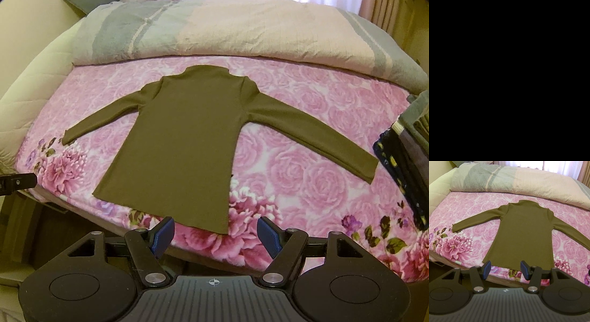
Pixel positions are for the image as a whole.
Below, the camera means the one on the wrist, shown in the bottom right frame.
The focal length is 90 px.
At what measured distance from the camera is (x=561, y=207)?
28.17 inches

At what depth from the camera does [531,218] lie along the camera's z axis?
62.9 centimetres

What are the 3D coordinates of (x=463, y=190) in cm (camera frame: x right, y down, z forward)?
(-52.3, -58.9, 85.3)

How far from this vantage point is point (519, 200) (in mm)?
725

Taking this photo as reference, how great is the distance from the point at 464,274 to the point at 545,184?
0.987 metres

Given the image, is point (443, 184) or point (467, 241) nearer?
point (467, 241)

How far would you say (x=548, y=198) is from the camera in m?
0.755

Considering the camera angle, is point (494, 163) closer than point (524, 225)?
No

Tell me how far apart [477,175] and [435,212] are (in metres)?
0.628

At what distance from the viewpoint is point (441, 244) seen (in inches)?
21.33

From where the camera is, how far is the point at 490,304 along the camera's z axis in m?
0.045

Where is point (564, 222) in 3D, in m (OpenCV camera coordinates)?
(0.436, -0.147, 0.620)

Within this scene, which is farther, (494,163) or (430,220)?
(494,163)

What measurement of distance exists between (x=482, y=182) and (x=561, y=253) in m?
0.941

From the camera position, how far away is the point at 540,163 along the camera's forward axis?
1.244 m

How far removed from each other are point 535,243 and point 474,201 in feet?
2.161

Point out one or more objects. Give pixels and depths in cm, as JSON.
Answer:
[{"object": "bed", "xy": [445, 213], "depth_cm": 71.6}]

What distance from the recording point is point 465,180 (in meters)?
0.795
